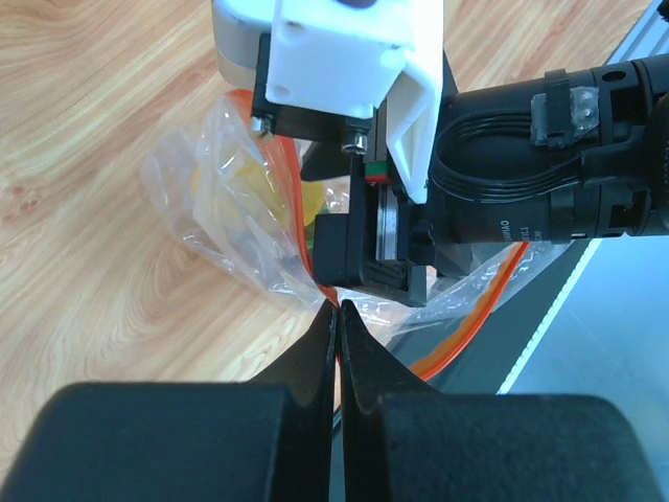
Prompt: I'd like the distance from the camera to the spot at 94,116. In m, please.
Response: Roughly 0.277 metres.

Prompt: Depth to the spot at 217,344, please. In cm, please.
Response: Roughly 30.7 centimetres.

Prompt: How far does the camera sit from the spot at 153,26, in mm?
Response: Roughly 292 millimetres.

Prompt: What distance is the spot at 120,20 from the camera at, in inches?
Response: Roughly 11.2 inches.

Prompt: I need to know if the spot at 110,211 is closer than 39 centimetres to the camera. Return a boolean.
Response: True

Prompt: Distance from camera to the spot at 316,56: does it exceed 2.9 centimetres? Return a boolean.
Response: True

